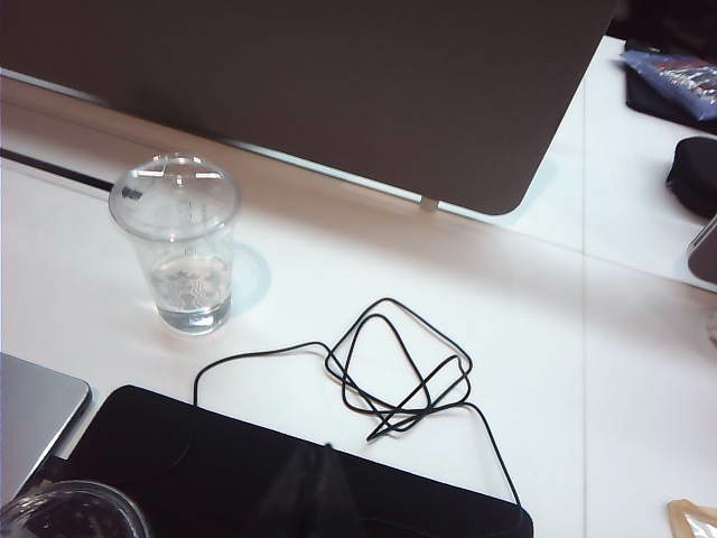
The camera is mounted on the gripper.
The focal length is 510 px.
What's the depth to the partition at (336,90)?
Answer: Around 54.8cm.
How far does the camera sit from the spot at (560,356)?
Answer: It's roughly 52.8cm from the lens.
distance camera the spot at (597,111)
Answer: The spot at (597,111) sits about 88.6cm away.
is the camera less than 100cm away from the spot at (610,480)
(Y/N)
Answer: Y
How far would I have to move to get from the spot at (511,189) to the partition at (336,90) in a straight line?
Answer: It's about 22.4cm.
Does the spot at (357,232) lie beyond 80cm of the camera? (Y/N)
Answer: N
